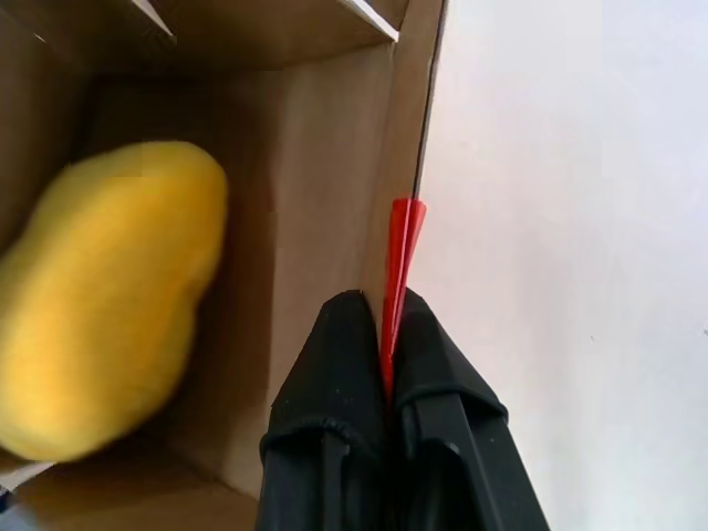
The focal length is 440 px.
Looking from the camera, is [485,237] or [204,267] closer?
[204,267]

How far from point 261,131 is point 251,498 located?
11.3cm

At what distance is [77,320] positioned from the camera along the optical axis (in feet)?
0.353

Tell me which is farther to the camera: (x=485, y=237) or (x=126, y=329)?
(x=485, y=237)

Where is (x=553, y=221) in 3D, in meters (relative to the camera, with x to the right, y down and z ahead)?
(0.087, -0.017, 0.184)

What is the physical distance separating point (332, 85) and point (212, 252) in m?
0.063

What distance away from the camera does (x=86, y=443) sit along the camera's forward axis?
111 mm

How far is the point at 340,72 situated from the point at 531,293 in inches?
4.51

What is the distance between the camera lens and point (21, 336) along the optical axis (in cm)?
10.4

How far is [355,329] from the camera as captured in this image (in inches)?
2.75

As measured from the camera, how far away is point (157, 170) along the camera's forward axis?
0.119 meters

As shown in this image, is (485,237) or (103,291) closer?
(103,291)

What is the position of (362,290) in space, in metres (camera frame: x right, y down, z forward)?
(0.004, 0.007, 0.109)

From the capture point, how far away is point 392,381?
64mm

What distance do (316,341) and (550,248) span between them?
14.7cm

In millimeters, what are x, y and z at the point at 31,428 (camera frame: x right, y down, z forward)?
(-77, 41, 106)

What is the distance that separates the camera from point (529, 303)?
0.587ft

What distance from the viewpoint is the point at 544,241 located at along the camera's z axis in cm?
18.3

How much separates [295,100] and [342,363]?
4.18 inches

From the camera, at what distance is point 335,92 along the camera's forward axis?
0.135 metres
